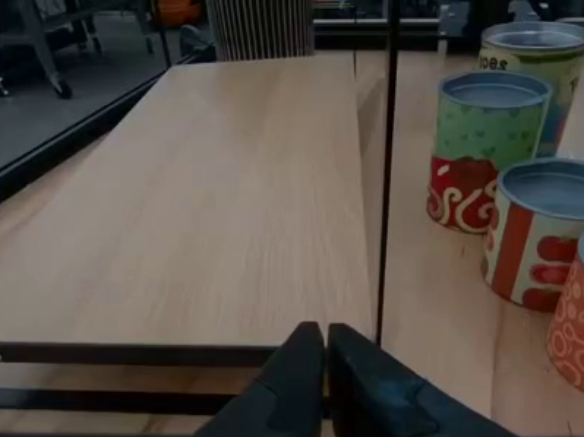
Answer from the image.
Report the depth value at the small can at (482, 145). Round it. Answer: 26 centimeters.
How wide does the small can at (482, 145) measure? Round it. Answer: Something like 5 centimeters.
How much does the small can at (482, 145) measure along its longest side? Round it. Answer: 10 centimeters or so.
